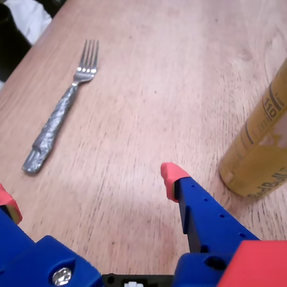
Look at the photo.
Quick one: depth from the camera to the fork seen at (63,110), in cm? It's 28.7 centimeters away.
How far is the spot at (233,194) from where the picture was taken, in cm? It's about 24.5 centimeters away.
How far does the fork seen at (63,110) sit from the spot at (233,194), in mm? Best guess: 245 millimeters.
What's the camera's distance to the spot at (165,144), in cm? Maybe 27.7 centimeters.
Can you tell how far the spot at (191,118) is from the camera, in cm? Around 30.5 centimeters.
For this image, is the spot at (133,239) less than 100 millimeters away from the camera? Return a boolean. False
